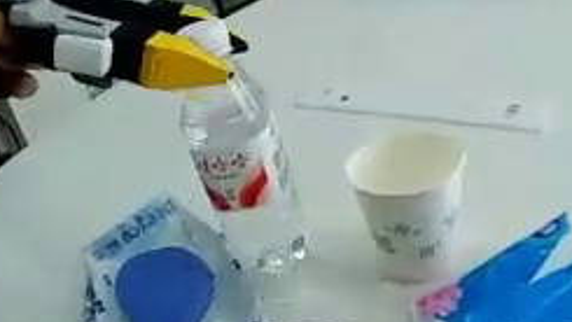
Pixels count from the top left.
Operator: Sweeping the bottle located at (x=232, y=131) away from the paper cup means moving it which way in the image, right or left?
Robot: left
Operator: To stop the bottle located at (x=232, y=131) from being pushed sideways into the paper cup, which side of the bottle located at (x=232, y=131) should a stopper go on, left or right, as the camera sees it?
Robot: right
